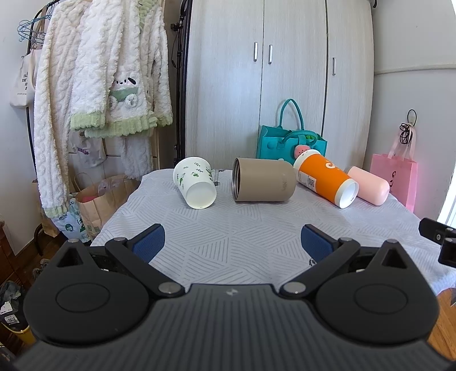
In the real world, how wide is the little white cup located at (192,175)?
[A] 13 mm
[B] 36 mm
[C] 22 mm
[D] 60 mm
[D]

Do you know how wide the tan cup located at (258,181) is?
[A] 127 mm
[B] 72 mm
[B]

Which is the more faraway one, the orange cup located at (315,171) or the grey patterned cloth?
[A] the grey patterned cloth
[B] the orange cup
[B]

